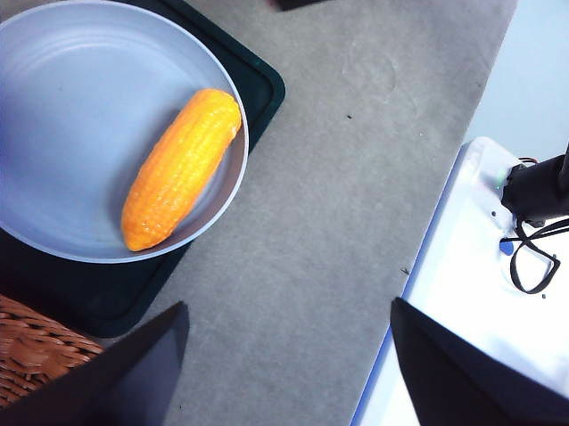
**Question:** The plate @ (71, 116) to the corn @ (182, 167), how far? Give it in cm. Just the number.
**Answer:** 10.2

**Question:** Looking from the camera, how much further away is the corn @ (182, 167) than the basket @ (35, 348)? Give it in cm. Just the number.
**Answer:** 5.1

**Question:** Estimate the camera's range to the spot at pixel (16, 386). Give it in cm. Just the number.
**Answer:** 24.9

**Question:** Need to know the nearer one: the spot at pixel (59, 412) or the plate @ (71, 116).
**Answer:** spot at pixel (59, 412)

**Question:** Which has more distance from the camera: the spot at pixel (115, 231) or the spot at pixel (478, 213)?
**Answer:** spot at pixel (478, 213)

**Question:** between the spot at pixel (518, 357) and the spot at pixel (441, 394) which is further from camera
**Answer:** spot at pixel (518, 357)

